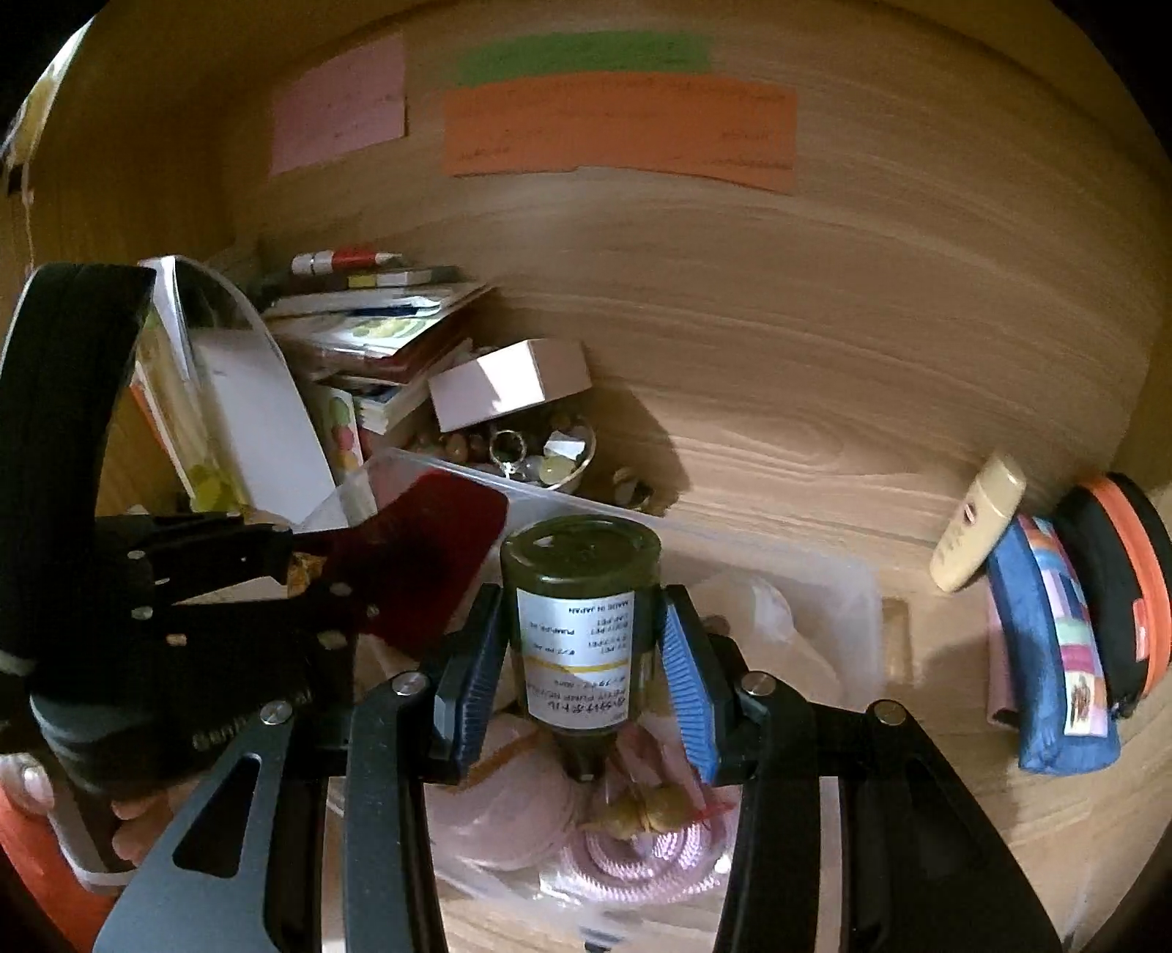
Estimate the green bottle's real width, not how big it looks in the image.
3.5 cm

